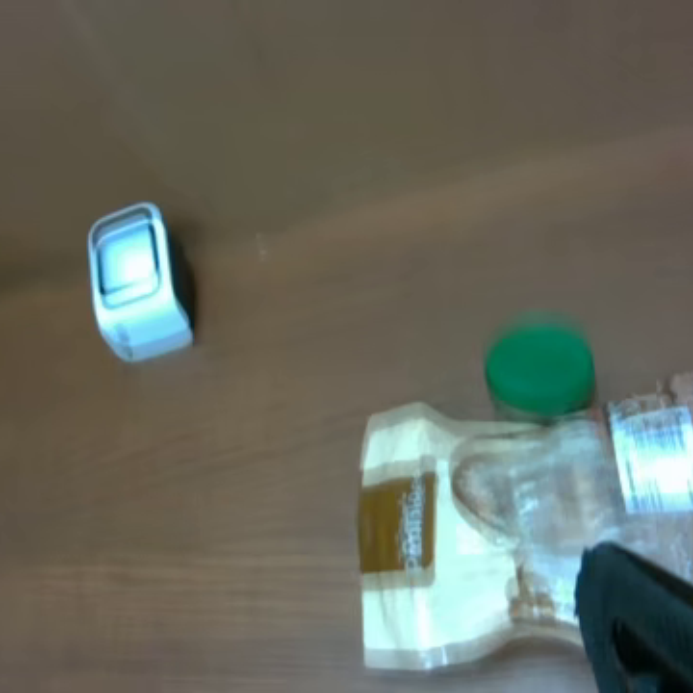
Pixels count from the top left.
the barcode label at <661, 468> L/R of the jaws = right
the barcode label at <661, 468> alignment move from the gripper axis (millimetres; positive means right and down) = (202, 128)
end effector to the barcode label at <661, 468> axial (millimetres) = 205
